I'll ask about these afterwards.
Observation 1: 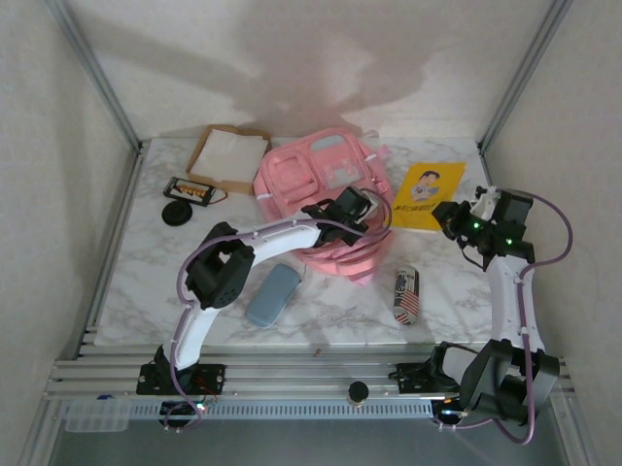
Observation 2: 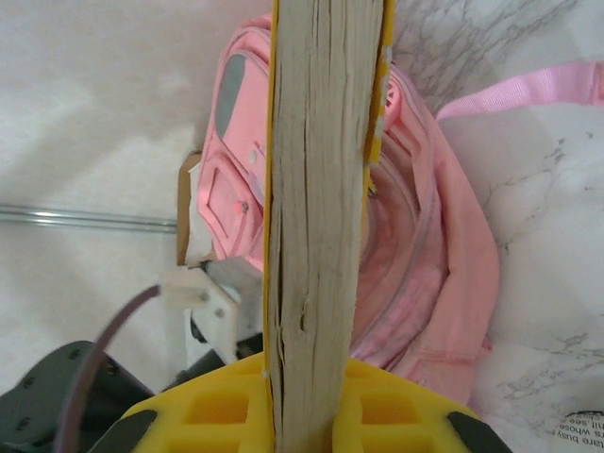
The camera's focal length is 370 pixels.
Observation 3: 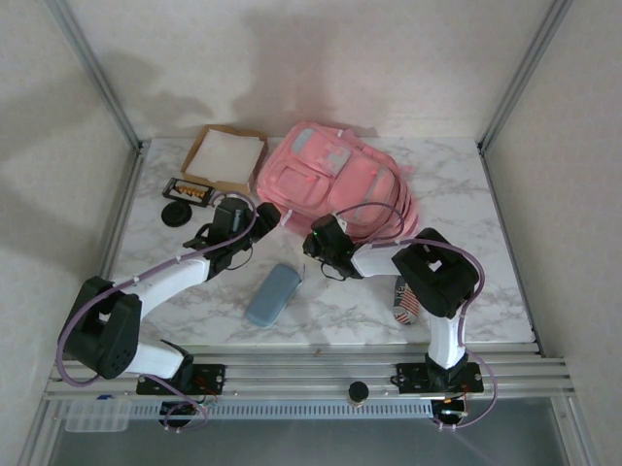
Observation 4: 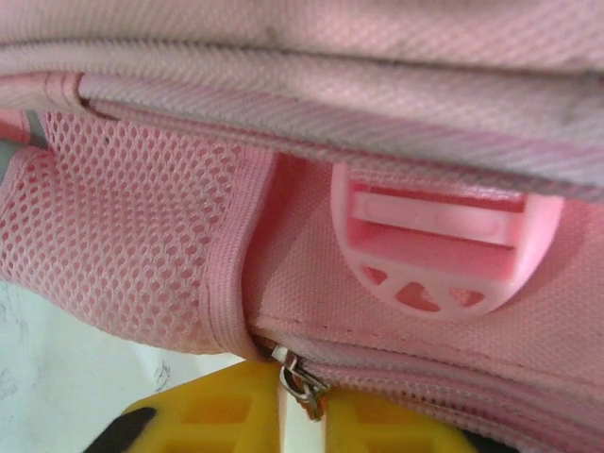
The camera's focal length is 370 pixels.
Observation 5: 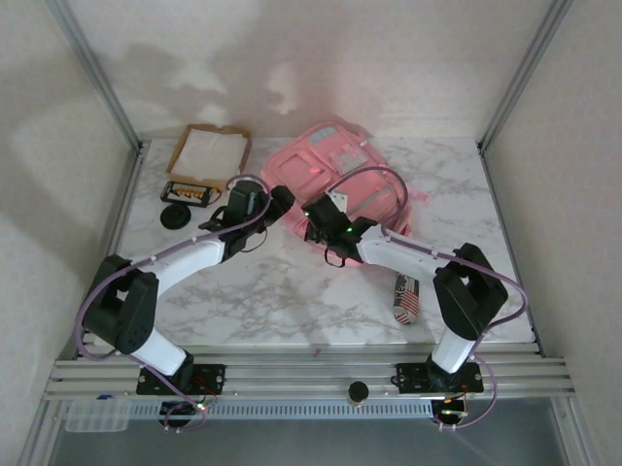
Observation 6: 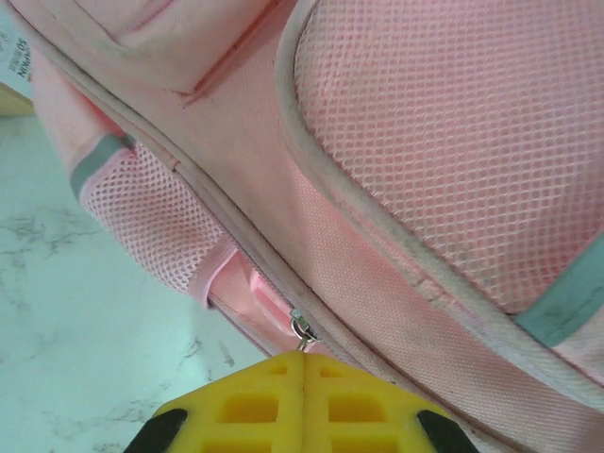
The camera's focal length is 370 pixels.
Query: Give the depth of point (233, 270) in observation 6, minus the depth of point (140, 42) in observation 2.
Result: -33.3 centimetres.
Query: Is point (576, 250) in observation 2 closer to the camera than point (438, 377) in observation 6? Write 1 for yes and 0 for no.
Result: 0
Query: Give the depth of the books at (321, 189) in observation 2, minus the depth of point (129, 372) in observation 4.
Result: -9.7 centimetres.
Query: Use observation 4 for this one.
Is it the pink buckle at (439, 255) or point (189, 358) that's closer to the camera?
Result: The pink buckle at (439, 255).
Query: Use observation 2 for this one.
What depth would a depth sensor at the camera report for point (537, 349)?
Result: 24.3 centimetres.
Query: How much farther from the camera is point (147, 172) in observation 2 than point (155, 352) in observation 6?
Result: 56.3 centimetres.
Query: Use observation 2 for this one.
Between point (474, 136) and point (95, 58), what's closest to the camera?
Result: Point (474, 136).
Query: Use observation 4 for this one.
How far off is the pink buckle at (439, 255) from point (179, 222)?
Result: 5.2 centimetres.
